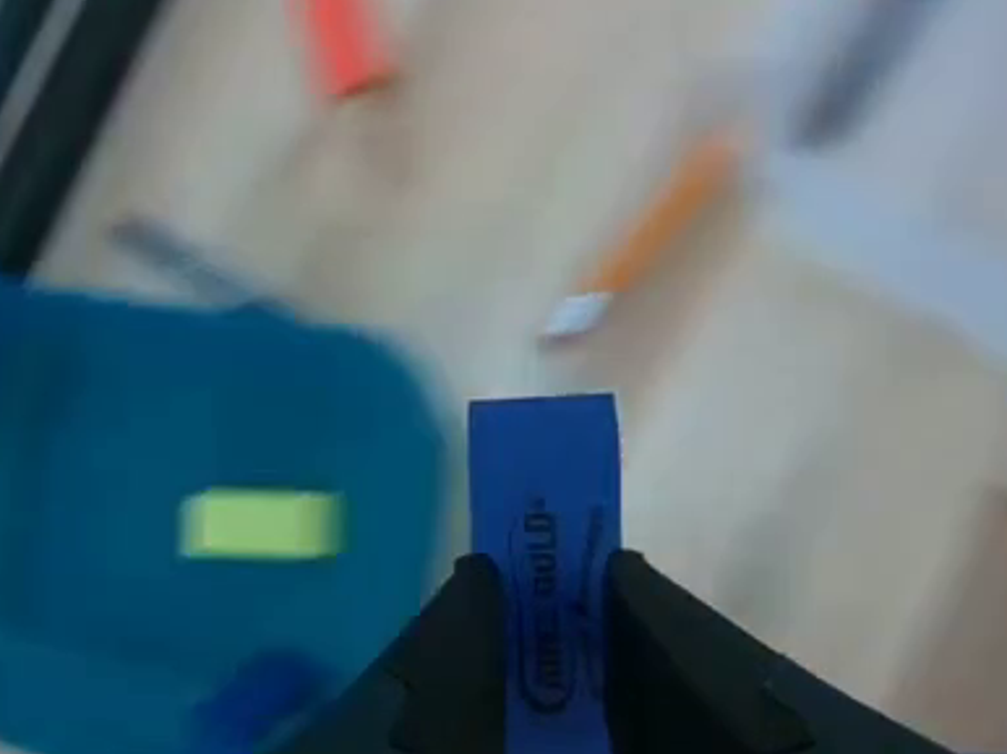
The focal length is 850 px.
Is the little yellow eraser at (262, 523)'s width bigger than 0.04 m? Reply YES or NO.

NO.

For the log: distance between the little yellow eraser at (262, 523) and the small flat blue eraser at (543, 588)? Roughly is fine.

0.19 m.

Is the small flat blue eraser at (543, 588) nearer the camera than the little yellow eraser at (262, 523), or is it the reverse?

The small flat blue eraser.

